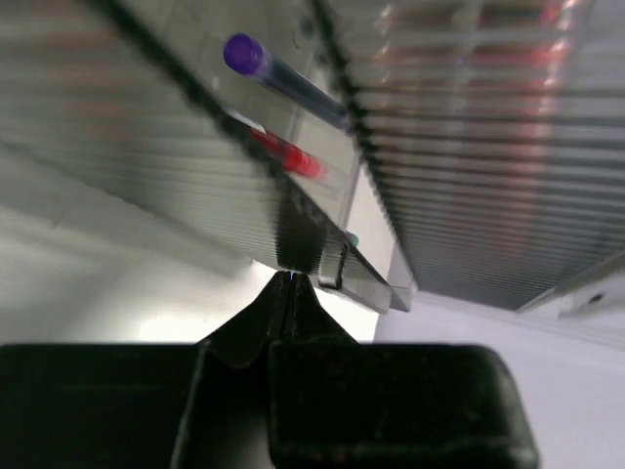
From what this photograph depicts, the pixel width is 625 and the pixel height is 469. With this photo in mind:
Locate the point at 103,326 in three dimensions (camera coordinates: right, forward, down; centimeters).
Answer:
(-8.3, 15.7, 3.7)

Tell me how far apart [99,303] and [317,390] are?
0.487 ft

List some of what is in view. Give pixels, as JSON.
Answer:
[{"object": "purple-capped pen", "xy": [283, 76]}, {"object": "red pen", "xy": [285, 156]}]

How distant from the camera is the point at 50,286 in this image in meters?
0.133

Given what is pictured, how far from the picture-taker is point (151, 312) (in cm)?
18.1

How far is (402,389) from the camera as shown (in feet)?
0.104

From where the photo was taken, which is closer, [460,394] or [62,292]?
[460,394]

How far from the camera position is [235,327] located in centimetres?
9.0

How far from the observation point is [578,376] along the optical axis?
2.208 ft

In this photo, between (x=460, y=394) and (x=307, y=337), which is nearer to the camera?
(x=460, y=394)

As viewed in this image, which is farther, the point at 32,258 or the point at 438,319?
the point at 438,319

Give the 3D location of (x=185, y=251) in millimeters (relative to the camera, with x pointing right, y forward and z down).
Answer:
(-61, 195, 7)

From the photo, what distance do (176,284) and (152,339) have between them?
28 mm

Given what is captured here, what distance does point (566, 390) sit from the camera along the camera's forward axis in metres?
0.673

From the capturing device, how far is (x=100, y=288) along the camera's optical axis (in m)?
0.153

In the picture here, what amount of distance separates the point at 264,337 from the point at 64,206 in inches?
3.75

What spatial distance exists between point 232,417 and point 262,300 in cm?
5.8

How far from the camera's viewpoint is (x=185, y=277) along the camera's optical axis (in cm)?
19.9
